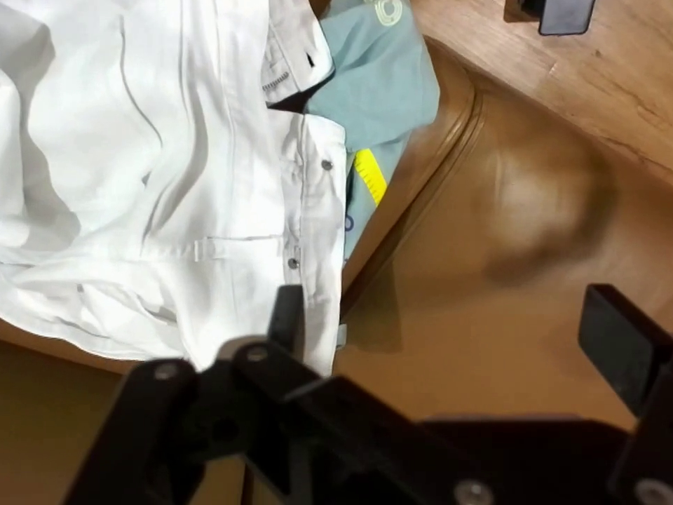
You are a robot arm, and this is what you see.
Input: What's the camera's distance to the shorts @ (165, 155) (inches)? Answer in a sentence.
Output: The photo places the shorts @ (165, 155) at a depth of 13.3 inches.
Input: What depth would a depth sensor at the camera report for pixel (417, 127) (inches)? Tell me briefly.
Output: The distance from the camera to pixel (417, 127) is 18.1 inches.
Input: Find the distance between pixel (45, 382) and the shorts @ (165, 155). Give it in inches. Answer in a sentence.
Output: The shorts @ (165, 155) lie at a distance from pixel (45, 382) of about 14.3 inches.
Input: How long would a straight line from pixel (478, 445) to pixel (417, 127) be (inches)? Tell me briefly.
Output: The estimated distance from pixel (417, 127) to pixel (478, 445) is 15.8 inches.
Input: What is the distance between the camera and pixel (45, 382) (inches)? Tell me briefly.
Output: The distance between the lens and pixel (45, 382) is 22.1 inches.
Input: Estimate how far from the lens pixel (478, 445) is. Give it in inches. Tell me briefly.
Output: The depth at pixel (478, 445) is 3.5 inches.
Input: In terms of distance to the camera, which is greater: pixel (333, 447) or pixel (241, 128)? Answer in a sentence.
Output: Of pixel (333, 447) and pixel (241, 128), the camera is farther from pixel (241, 128).
